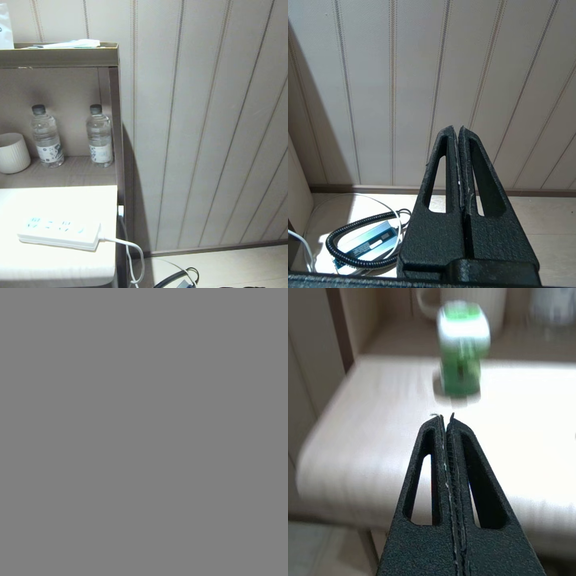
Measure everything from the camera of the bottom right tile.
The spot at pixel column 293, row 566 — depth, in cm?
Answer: Close to 98.6 centimetres.
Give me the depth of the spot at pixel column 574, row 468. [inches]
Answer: Depth: 11.1 inches.
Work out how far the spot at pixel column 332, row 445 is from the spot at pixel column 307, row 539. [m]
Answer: ~0.869 metres
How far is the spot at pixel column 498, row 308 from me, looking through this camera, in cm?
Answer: Around 46.6 centimetres.
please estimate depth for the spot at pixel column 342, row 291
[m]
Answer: Somewhere near 0.401 metres.
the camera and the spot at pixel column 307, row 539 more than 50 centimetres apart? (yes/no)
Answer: yes
